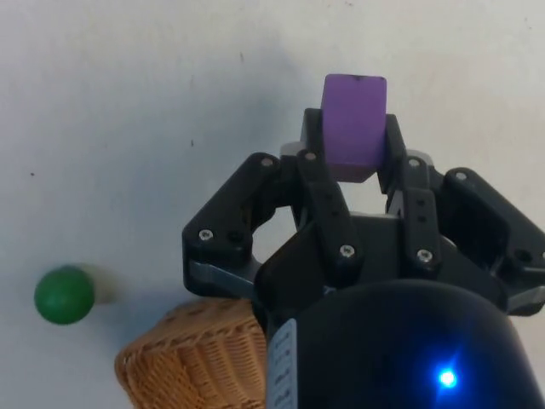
(1) Which is farther out, the spot at pixel [151, 185] or the block at [352, 127]? Tell me briefly.
Solution: I'd go with the spot at pixel [151, 185].
(2) For my depth test, please say which of the spot at pixel [519, 142] and the spot at pixel [421, 342] is the farther object. Tell me briefly.
Solution: The spot at pixel [519, 142] is the more distant one.
(3) does the spot at pixel [396, 132] sit further than 93mm away from the lens
Return a boolean.
Solution: true
(4) What depth does the camera see the spot at pixel [337, 56] at in mm? Tell me briefly.
Solution: Estimated at 323mm.
(5) I want to know how far the spot at pixel [340, 219] is from the camera. Answer in mm. Tell me briefly.
Solution: About 146mm.
